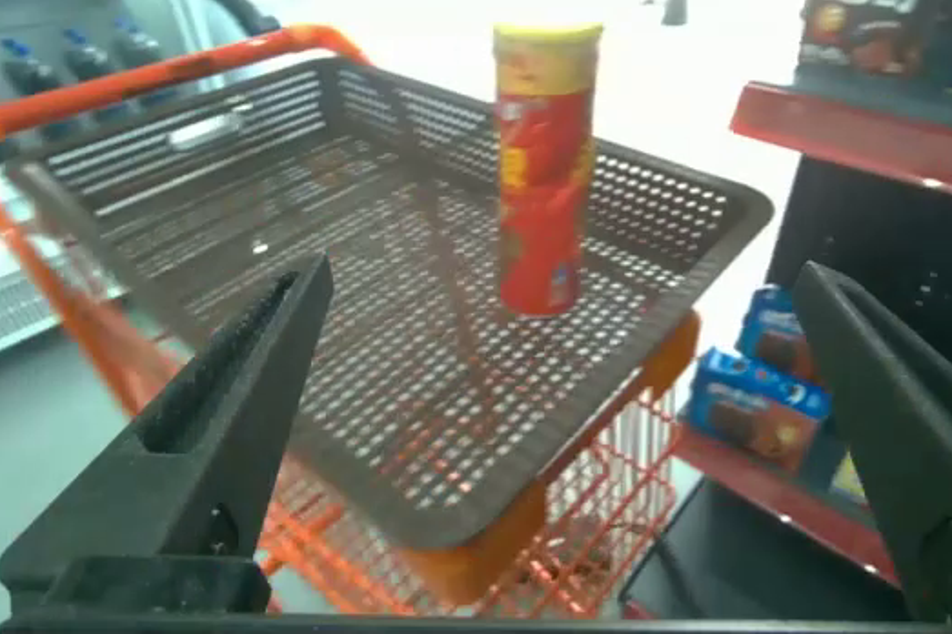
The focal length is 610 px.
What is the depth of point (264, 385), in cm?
9.7
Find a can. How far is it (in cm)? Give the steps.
Location: (543, 161)
Opposite edges: (499, 170), (590, 170)
Apparent size = 590 - 499 = 91 px
Real size ~ 5.7 cm
Depth = focal length * real size / apparent size = 610 * 5.7 / 91 = 38.2 cm
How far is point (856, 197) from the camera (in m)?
0.621
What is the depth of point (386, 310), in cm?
46.1
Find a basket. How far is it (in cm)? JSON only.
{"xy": [204, 179], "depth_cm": 58.8}
